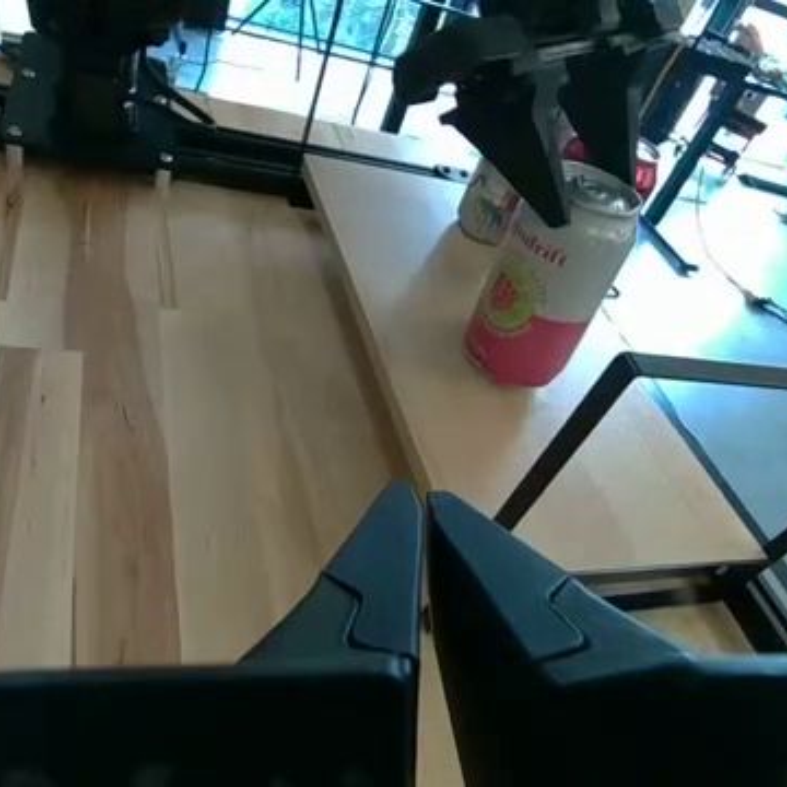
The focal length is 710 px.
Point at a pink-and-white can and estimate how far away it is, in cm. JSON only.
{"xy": [558, 263], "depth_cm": 37.8}
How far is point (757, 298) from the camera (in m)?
2.993
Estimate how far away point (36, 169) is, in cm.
52.9
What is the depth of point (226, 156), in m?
0.607
